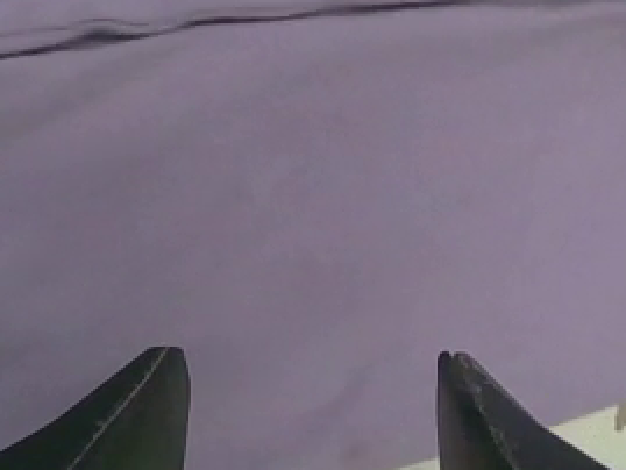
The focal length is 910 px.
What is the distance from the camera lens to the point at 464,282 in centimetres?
25.8

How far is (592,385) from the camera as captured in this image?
0.282 metres

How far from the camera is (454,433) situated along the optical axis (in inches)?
4.82

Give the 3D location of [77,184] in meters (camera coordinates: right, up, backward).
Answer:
(-0.054, 0.012, -0.211)

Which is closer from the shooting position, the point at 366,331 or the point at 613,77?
the point at 366,331

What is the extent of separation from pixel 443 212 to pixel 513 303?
0.124ft

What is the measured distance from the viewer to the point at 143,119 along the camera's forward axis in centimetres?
21.5

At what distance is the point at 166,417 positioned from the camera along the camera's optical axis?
0.130 metres

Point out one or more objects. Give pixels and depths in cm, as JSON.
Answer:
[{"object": "t-shirt", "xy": [301, 3], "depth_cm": 22.7}]

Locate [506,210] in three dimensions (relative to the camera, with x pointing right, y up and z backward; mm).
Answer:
(56, 7, -259)

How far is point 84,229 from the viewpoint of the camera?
0.699 feet

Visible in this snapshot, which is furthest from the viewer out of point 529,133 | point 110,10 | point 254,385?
point 529,133

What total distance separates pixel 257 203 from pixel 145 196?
2.8cm

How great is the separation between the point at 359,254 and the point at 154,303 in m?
0.056

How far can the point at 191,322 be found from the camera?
0.227 metres

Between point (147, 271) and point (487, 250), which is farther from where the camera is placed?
point (487, 250)

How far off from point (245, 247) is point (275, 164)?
22 mm

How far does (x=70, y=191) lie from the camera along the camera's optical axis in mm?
211
